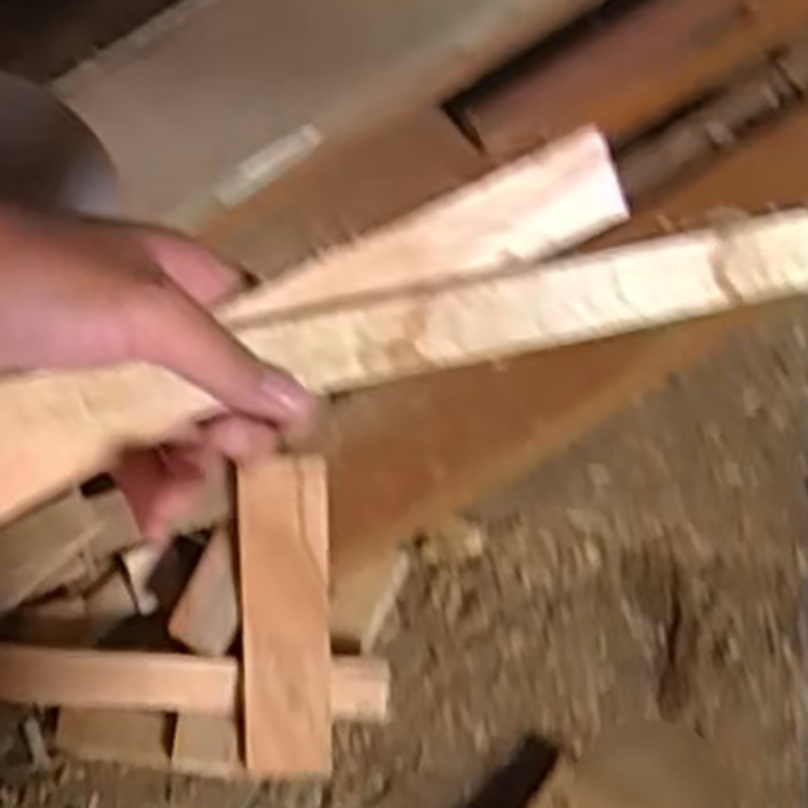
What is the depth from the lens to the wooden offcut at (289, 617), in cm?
77.1
